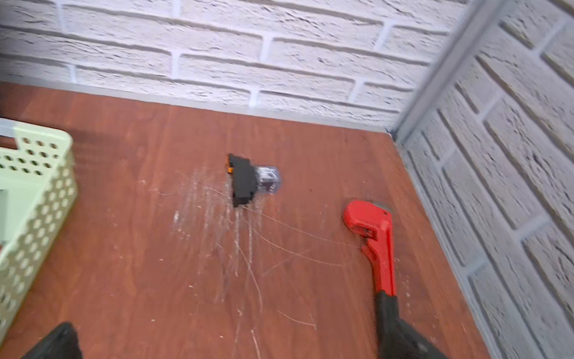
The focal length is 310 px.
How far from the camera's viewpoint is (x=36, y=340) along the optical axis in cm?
24.9

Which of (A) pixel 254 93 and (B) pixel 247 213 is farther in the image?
(A) pixel 254 93

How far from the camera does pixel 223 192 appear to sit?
0.41 metres

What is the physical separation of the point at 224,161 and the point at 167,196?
10.0 cm

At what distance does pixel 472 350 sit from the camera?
15.01 inches

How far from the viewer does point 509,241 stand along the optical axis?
0.43 m

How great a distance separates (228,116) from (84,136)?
0.732 feet

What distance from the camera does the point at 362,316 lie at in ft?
1.18

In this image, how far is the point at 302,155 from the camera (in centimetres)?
49.4

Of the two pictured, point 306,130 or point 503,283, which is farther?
point 306,130

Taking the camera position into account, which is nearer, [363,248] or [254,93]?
[363,248]

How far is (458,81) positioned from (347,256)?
12.72 inches

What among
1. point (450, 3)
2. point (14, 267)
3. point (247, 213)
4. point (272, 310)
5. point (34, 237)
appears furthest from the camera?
point (450, 3)

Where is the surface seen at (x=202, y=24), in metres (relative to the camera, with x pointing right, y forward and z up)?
(-0.131, 0.451, 0.223)

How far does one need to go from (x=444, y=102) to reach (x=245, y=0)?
35.6cm

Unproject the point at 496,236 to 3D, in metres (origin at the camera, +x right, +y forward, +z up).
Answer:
(0.261, 0.452, -0.066)

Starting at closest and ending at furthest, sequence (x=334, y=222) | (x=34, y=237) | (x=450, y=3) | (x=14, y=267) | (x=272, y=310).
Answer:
(x=14, y=267)
(x=34, y=237)
(x=272, y=310)
(x=334, y=222)
(x=450, y=3)

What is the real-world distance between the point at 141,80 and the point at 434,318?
0.53 m

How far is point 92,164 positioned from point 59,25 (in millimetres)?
229

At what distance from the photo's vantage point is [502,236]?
442 mm

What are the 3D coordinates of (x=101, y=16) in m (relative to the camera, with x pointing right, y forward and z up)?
(-0.282, 0.420, 0.231)

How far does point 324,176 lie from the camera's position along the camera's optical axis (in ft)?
1.57

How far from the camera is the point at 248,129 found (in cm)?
49.9
